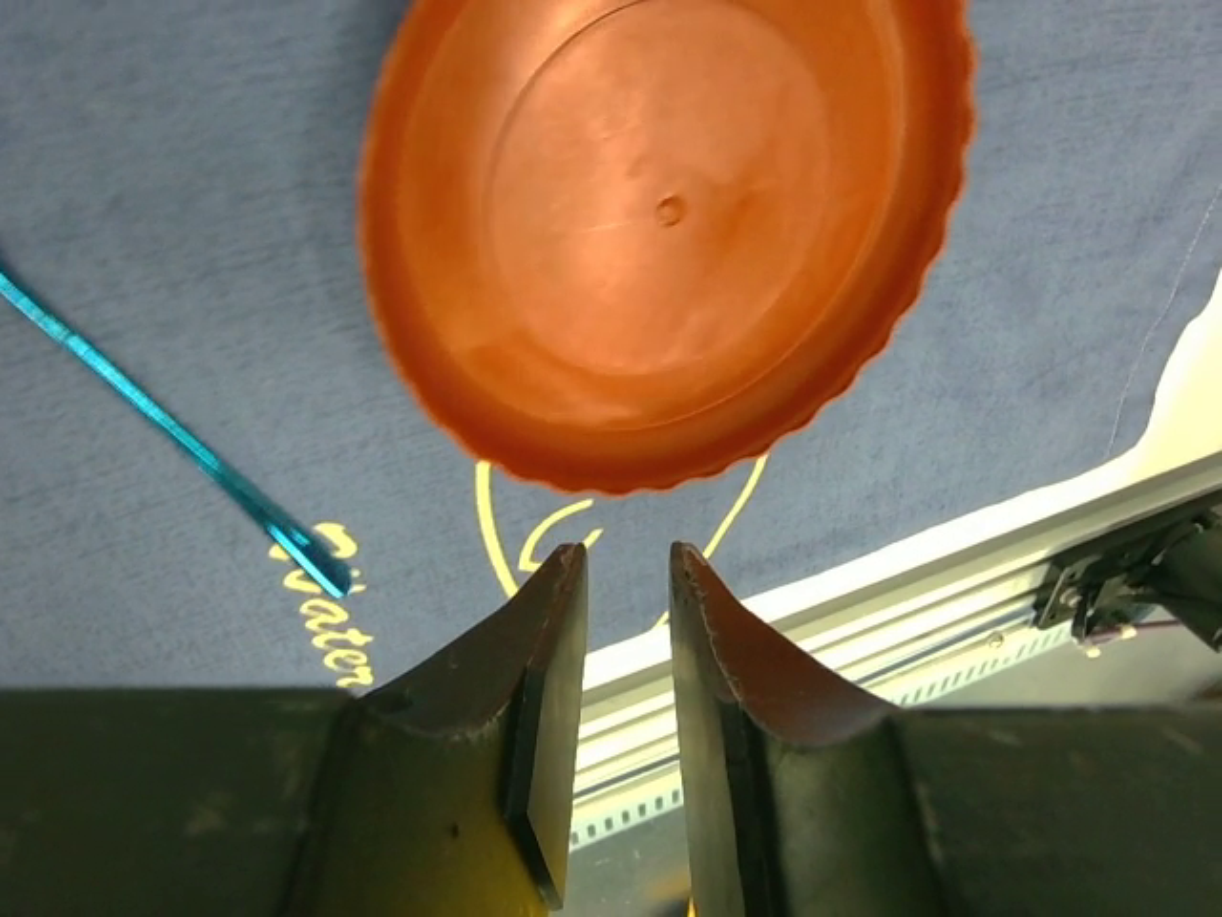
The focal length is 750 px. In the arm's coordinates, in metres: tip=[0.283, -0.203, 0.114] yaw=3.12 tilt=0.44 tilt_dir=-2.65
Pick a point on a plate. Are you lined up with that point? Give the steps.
Plate: at (652, 220)
Spot straight below the gripper: (509, 347)
Gap right in the picture ≈ 0.045 m
Gap up in the picture ≈ 0.031 m
Picture right, in the arm's axes = (cos(yaw), sin(yaw)) = (cos(3.12), sin(3.12)) = (-1.000, 0.022)
Picture up, in the arm's axes = (-sin(yaw), cos(yaw)) = (-0.022, -1.000)
Move = gap right × picture right + gap up × picture up = 0.045 × (-1.000, 0.022) + 0.031 × (-0.022, -1.000) = (-0.046, -0.030) m
Target = tip + move = (0.283, -0.203) + (-0.046, -0.030) = (0.237, -0.233) m
Distance to move = √((-0.046)² + (-0.030)²) = 0.055 m
Lined up (within 0.02 m)? 0.055 ≥ 0.02, so no
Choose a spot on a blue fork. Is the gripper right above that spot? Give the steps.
Blue fork: at (302, 545)
Spot straight below the gripper: (509, 347)
Gap right in the picture ≈ -0.073 m
Gap up in the picture ≈ -0.062 m
Picture right, in the arm's axes = (cos(yaw), sin(yaw)) = (cos(3.12), sin(3.12)) = (-1.000, 0.022)
Picture up, in the arm's axes = (-sin(yaw), cos(yaw)) = (-0.022, -1.000)
Move = gap right × picture right + gap up × picture up = -0.073 × (-1.000, 0.022) + (-0.062) × (-0.022, -1.000) = (0.074, 0.060) m
Target = tip + move = (0.283, -0.203) + (0.074, 0.060) = (0.357, -0.143) m
Distance to move = √(0.074² + 0.060²) = 0.095 m
Lined up (within 0.02 m)? 0.095 ≥ 0.02, so no
